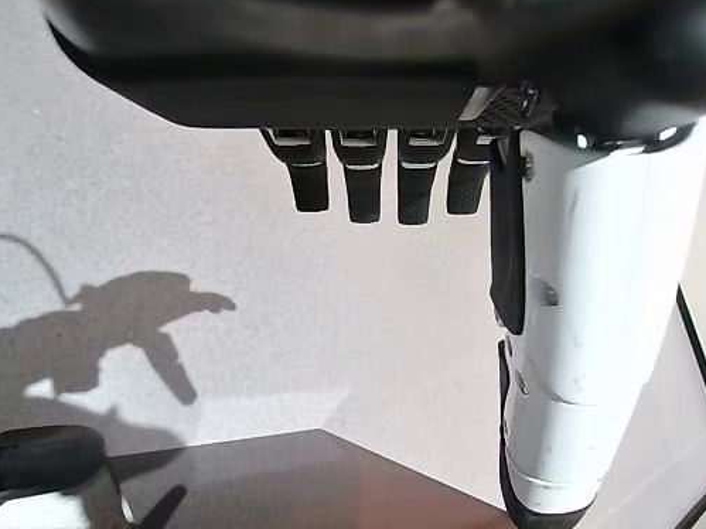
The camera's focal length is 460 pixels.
Could you work out the distance between pixel x=429, y=328 and pixel x=161, y=451 in mm? No need to be exact. Use a full sentence.

The direct distance between pixel x=429, y=328 and pixel x=161, y=451 works out to 471 mm.

I want to know how far pixel x=695, y=314 is from the camera. Use mm. No need to be exact. Use a full sentence.

Pixel x=695, y=314 has a depth from the camera of 1376 mm.

How far off is pixel x=473, y=389 from whoever took this picture in mm? No need to be exact. Use a full sentence.

Measured from the camera, pixel x=473, y=389 is 862 mm away.

Which sits further from the lens, pixel x=215, y=483 or pixel x=161, y=451? Use a full sentence.

Comparing pixel x=215, y=483 and pixel x=161, y=451, the more distant object is pixel x=161, y=451.

